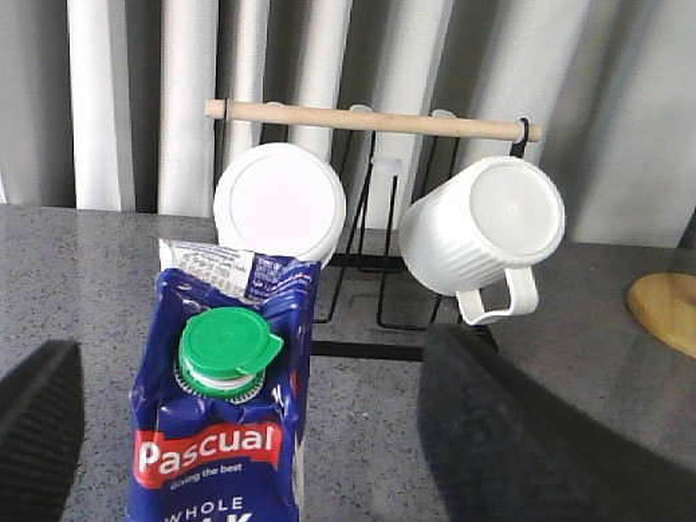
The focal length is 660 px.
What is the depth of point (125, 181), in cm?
65.4
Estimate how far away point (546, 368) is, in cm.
52.9
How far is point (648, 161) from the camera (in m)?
0.651
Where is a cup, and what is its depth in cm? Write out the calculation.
Pixel: (491, 223)
Opposite edges: (428, 286), (560, 199)
Apparent span = √((560 − 428)² + (286 − 199)²) = 158 px
Physical span ≈ 11.1 cm
Depth = focal length × physical span ÷ apparent span = 660 × 11.1 ÷ 158 = 46.4 cm
